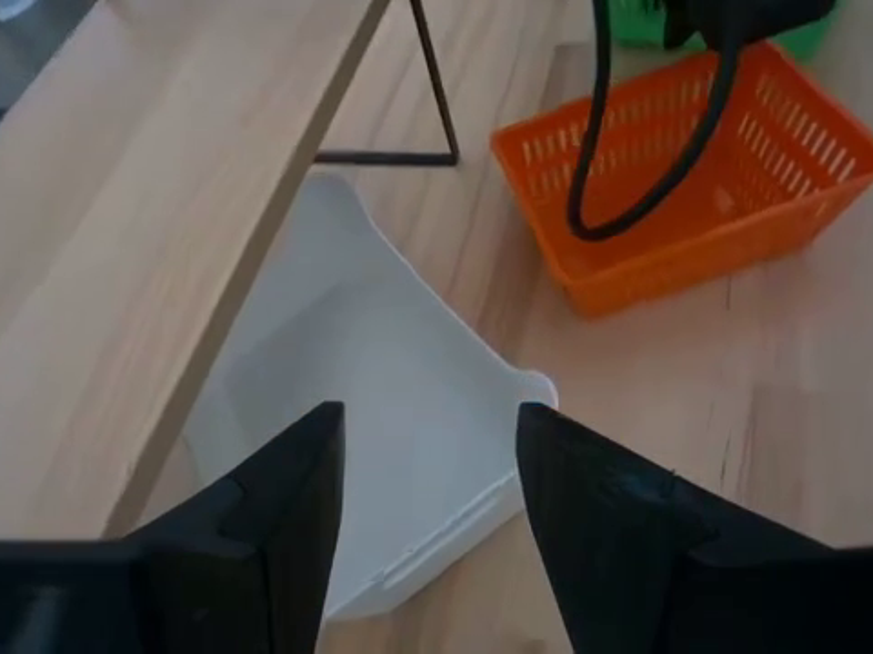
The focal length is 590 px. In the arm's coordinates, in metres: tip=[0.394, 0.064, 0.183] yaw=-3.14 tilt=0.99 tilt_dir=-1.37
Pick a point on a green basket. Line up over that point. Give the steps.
Green basket: pixel (641, 33)
Going straight down, the gripper lands at: (536, 612)
Error right in the picture ≈ 0.126 m
Error up in the picture ≈ 0.355 m
Picture right, in the arm's axes = (cos(yaw), sin(yaw)) = (cos(-3.14), sin(-3.14)) = (-1.000, -0.002)
Picture up, in the arm's axes = (-sin(yaw), cos(yaw)) = (0.002, -1.000)
Move = error right · picture right + error up · picture up = 0.126 · (-1.000, -0.002) + 0.355 · (0.002, -1.000) = (-0.125, -0.355) m
Target = tip + move = (0.394, 0.064) + (-0.125, -0.355) = (0.269, -0.291) m
Distance to move = √((-0.125)² + (-0.355)²) = 0.376 m
Lined up before moving (within 0.02 m)? 0.376 ≥ 0.02, so no
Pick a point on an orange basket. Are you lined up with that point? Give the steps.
Orange basket: pixel (793, 157)
Going straight down, the gripper lands at: (536, 612)
Error right in the picture ≈ 0.163 m
Error up in the picture ≈ 0.201 m
Picture right, in the arm's axes = (cos(yaw), sin(yaw)) = (cos(-3.14), sin(-3.14)) = (-1.000, -0.002)
Picture up, in the arm's axes = (-sin(yaw), cos(yaw)) = (0.002, -1.000)
Move = error right · picture right + error up · picture up = 0.163 · (-1.000, -0.002) + 0.201 · (0.002, -1.000) = (-0.163, -0.201) m
Target = tip + move = (0.394, 0.064) + (-0.163, -0.201) = (0.231, -0.137) m
Distance to move = √((-0.163)² + (-0.201)²) = 0.259 m
Lined up (within 0.02 m)? 0.259 ≥ 0.02, so no
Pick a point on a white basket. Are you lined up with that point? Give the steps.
White basket: pixel (350, 335)
Going straight down, the gripper lands at: (536, 612)
Error right in the picture ≈ -0.088 m
Error up in the picture ≈ 0.158 m
Picture right, in the arm's axes = (cos(yaw), sin(yaw)) = (cos(-3.14), sin(-3.14)) = (-1.000, -0.002)
Picture up, in the arm's axes = (-sin(yaw), cos(yaw)) = (0.002, -1.000)
Move = error right · picture right + error up · picture up = -0.088 · (-1.000, -0.002) + 0.158 · (0.002, -1.000) = (0.088, -0.158) m
Target = tip + move = (0.394, 0.064) + (0.088, -0.158) = (0.482, -0.094) m
Distance to move = √(0.088² + (-0.158)²) = 0.181 m
Lined up (within 0.02 m)? 0.181 ≥ 0.02, so no
